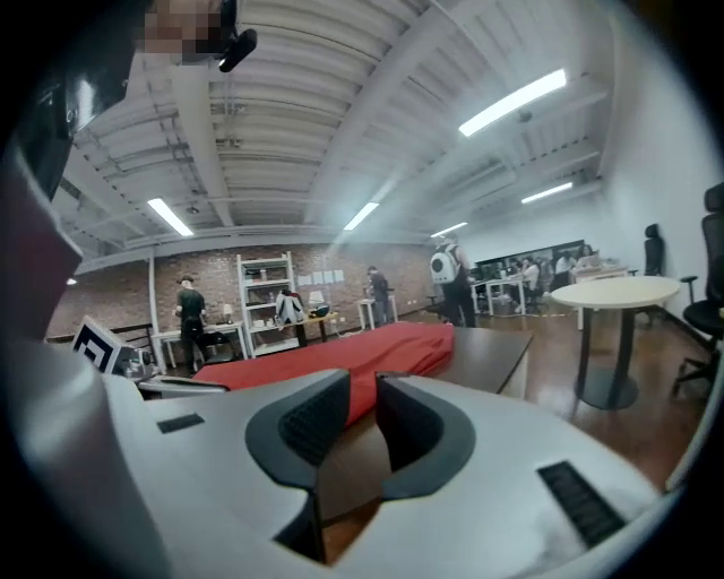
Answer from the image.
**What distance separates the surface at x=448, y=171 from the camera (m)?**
2.252 m.

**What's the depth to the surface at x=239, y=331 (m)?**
2.662 m.

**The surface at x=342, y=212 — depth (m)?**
3.869 m.

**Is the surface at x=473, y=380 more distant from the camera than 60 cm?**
Nope.

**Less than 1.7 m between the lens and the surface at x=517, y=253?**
Nope.

